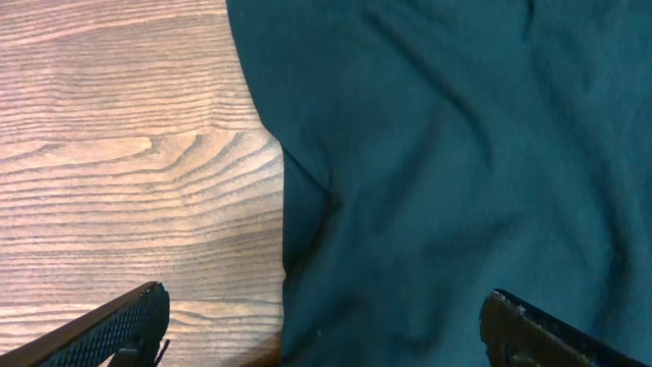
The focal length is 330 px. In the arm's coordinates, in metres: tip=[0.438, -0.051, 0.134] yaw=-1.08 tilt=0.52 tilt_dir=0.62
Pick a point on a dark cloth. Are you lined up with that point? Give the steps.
Dark cloth: pixel (455, 110)
Spot straight below the gripper: (339, 244)
Offset right in the picture ≈ 0.080 m
Offset up in the picture ≈ 0.094 m
Picture right, in the arm's axes = (cos(yaw), sin(yaw)) = (cos(-1.08), sin(-1.08)) = (0.471, -0.882)
Picture up, in the arm's axes = (-sin(yaw), cos(yaw)) = (0.882, 0.471)
Move = offset right × picture right + offset up × picture up = 0.080 × (0.471, -0.882) + 0.094 × (0.882, 0.471) = (0.121, -0.026) m
New position = tip + move = (0.438, -0.051) + (0.121, -0.026) = (0.559, -0.077) m
Length of the move = √(0.121² + (-0.026)²) = 0.124 m
Lined up (within 0.02 m)? 0.124 ≥ 0.02, so no
